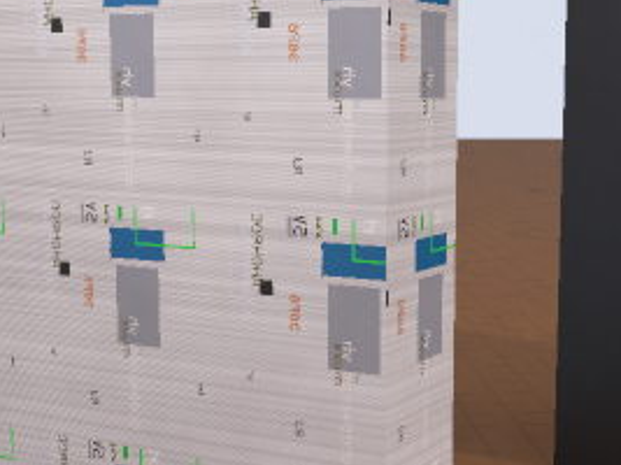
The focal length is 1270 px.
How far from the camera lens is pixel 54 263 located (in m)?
0.455

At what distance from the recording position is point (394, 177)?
0.388 meters

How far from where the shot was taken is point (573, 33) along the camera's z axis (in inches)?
26.36

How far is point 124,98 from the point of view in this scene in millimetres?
432

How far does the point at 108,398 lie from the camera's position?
17.68 inches

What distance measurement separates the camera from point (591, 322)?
0.678 meters
